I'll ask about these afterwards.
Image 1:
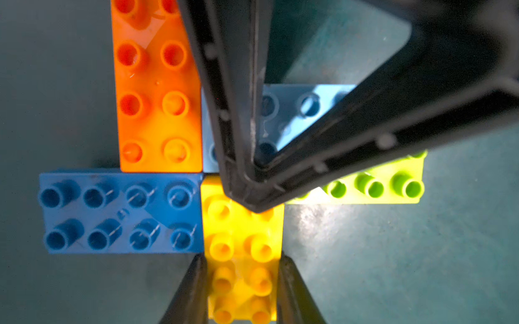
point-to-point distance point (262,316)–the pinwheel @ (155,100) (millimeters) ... 75
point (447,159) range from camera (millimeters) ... 108
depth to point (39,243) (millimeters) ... 96
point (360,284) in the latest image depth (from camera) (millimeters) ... 115
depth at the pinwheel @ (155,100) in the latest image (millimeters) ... 71
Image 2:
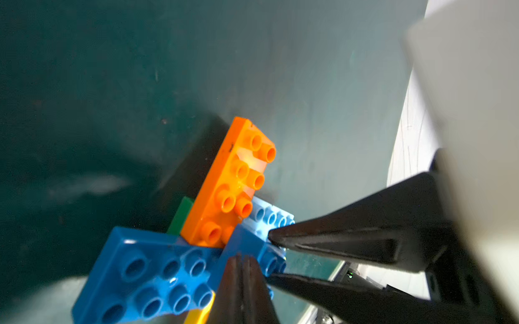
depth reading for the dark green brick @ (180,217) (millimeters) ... 107
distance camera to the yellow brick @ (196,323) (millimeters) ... 116
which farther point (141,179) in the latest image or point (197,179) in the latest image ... point (197,179) in the latest image
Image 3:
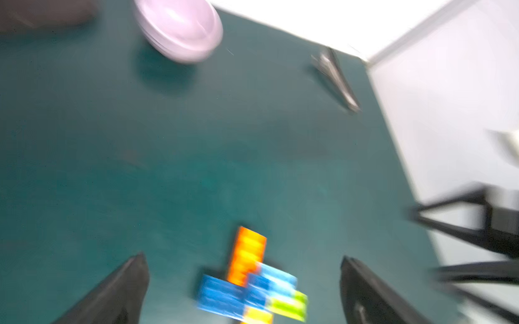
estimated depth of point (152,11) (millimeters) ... 289
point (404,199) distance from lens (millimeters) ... 594
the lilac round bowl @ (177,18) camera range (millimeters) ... 333
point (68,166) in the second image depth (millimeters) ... 69
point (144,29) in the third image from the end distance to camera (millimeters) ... 68
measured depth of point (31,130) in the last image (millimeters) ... 209
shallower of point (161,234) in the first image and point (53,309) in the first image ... point (161,234) in the first image
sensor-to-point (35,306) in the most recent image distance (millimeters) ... 179
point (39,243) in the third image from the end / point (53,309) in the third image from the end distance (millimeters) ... 34
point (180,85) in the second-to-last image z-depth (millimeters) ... 92
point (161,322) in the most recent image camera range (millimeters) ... 228
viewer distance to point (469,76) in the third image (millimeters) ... 608
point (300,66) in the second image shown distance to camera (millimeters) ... 159
